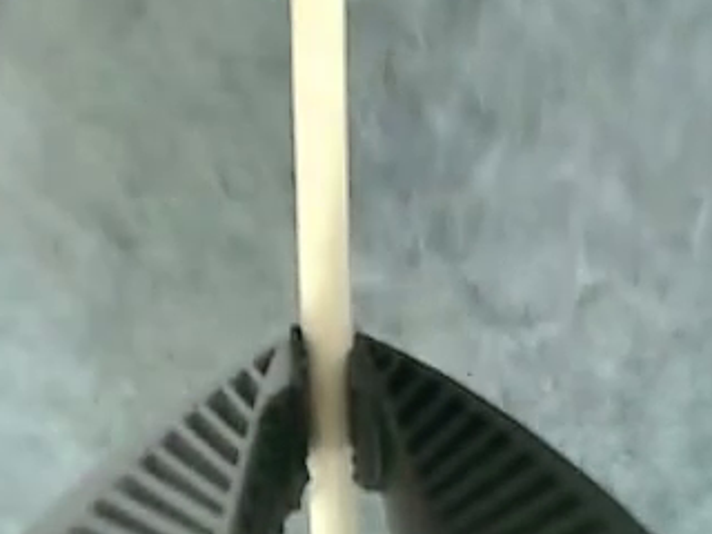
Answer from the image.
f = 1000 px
Q: Which is closer to the camera if you compare the spot at column 381, row 170 and the spot at column 192, row 508? Answer in a sentence.
A: The spot at column 192, row 508 is closer.
Q: Work out how far the spot at column 330, row 16 is from the camera's viewpoint. Tell me briefly.
A: About 11.0 cm.
Q: Estimate the distance between the camera and the spot at column 437, row 25. Tell me briefly.
A: Maybe 19.9 cm.
Q: Find the distance between the spot at column 668, row 225 and the camera. Tell me briefly.
A: Maybe 19.8 cm.
Q: Could you estimate how far the spot at column 648, row 185 is from the camera? Tell me briefly.
A: Depth: 19.8 cm.
